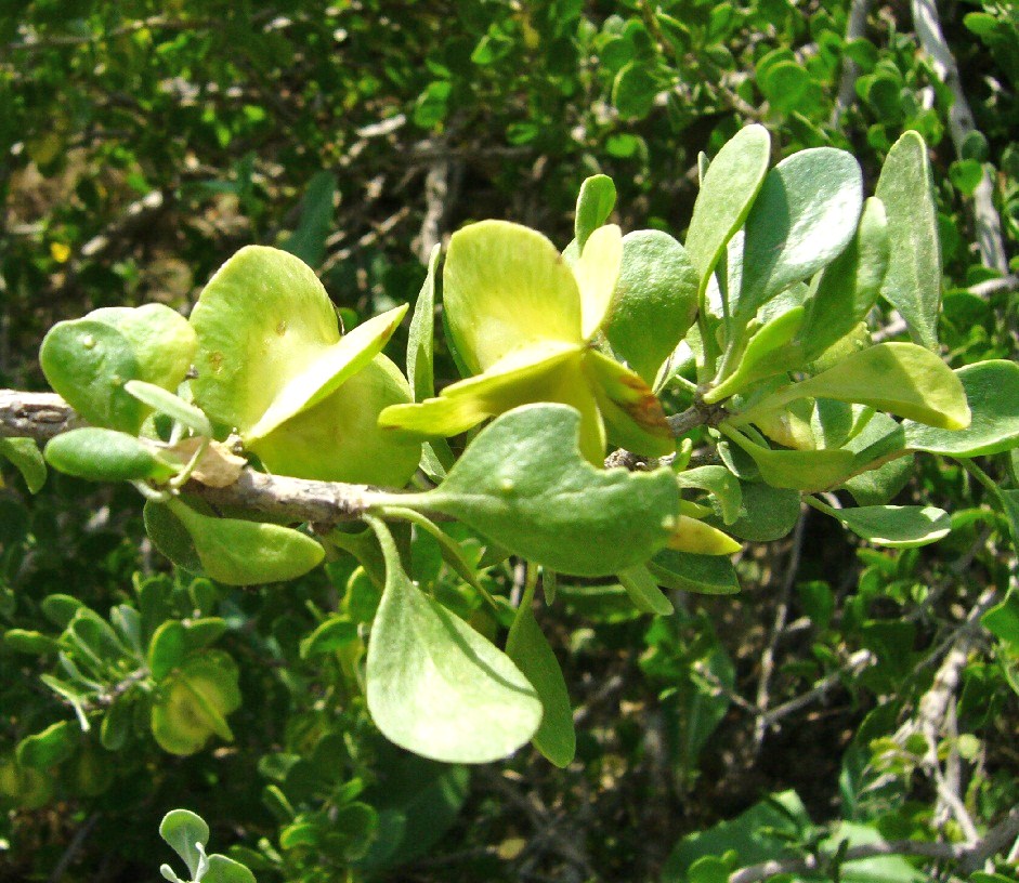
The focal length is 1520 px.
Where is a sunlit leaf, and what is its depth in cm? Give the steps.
Position in the image: (554, 496)
Edge pixels: (455, 465), (669, 532)
Apparent span = sqrt((669 - 455)^2 + (532 - 465)^2) = 224 px
Actual span ≈ 2.3 cm
Depth = focal length * actual span / apparent span = 1520 * 2.3 / 224 = 15.6 cm
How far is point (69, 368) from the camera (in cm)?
17.1
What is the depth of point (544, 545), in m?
0.158
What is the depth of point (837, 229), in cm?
17.0
